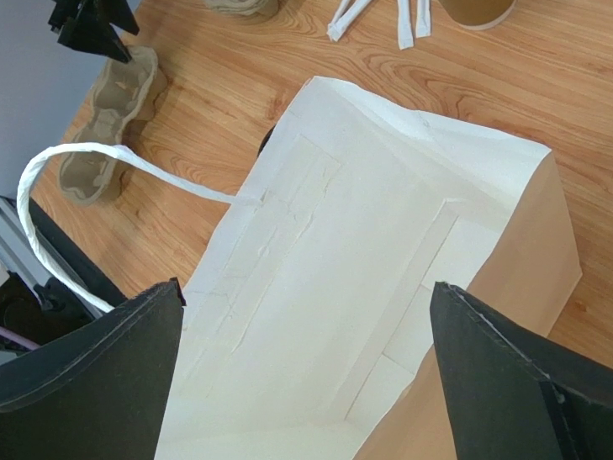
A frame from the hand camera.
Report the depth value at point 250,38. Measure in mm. About 651 millimeters from the camera.
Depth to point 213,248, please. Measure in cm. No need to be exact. Close to 26 centimeters.
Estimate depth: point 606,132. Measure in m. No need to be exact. The camera is 0.43 meters from point 606,132.
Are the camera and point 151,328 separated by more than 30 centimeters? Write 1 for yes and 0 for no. 0
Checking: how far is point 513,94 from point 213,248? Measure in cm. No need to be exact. Roughly 34 centimeters in a straight line.
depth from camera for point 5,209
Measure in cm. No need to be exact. Close to 82 centimeters.
